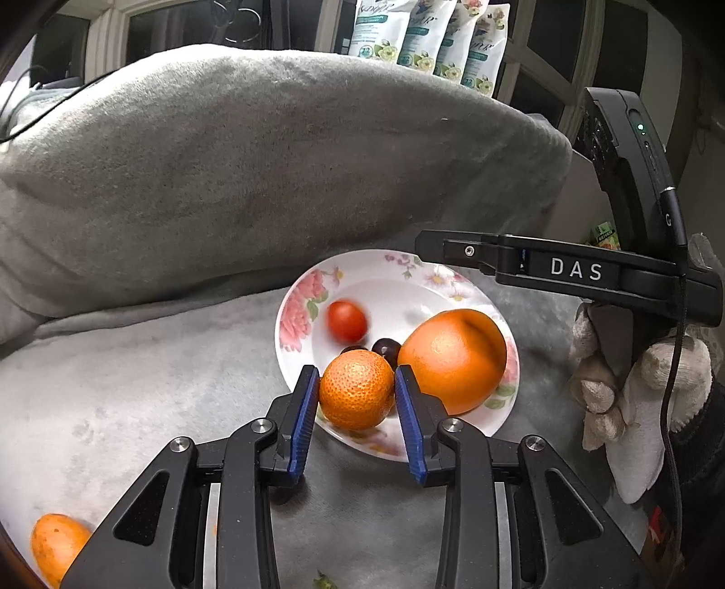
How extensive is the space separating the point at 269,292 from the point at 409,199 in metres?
0.15

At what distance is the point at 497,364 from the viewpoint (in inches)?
5.74

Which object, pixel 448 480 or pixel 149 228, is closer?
pixel 448 480

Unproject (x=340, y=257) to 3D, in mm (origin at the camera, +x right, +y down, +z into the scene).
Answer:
(-14, -36, 231)

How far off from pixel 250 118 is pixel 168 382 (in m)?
0.18

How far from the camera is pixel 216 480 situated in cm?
6.4

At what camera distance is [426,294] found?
24.1cm

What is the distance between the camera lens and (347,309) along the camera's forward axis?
19.0 centimetres

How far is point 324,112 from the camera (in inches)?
5.81

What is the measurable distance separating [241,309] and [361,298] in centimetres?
10.0

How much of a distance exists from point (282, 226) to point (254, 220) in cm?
2.2

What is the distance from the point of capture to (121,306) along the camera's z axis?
184mm

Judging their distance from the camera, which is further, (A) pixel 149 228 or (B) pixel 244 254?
(B) pixel 244 254

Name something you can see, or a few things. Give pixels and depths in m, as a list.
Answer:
- large orange [456, 360]: 0.142 m
- small mandarin [356, 390]: 0.106 m
- floral plate [297, 313]: 0.190 m

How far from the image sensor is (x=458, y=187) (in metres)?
0.25

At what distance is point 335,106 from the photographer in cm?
14.8

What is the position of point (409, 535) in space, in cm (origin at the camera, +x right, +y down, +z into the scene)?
(3.0, 13.6, 11.6)

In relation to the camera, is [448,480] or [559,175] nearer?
[448,480]
